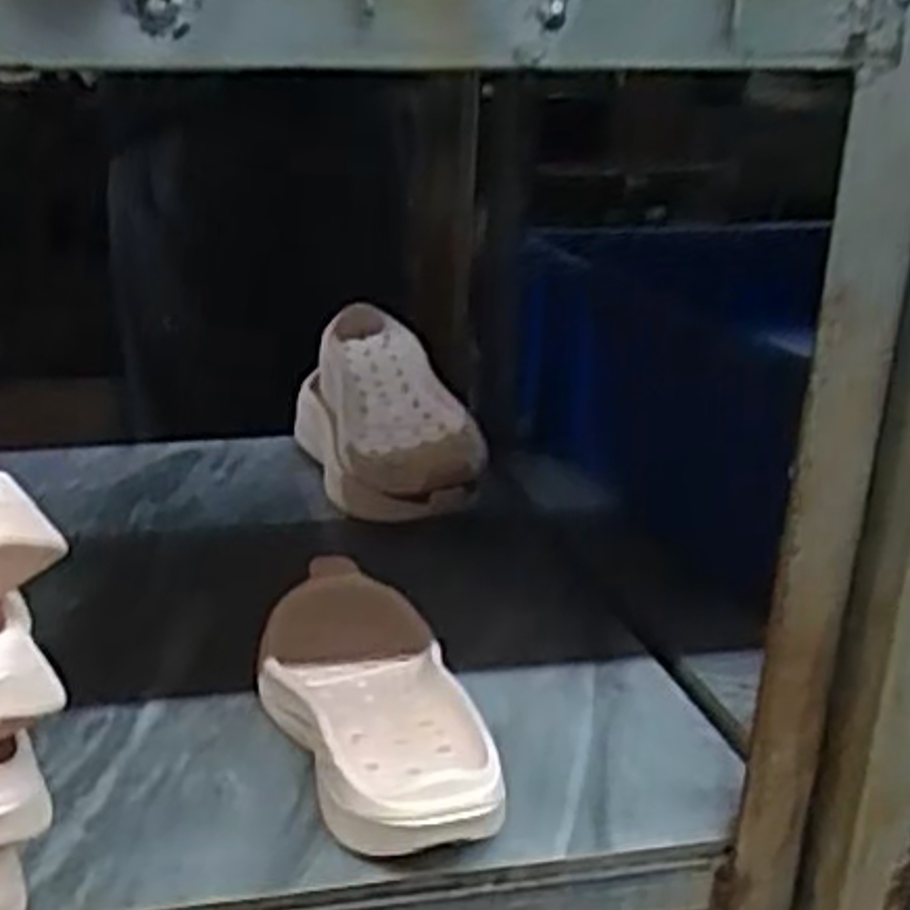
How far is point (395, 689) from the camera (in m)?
0.705
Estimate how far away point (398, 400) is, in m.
1.033
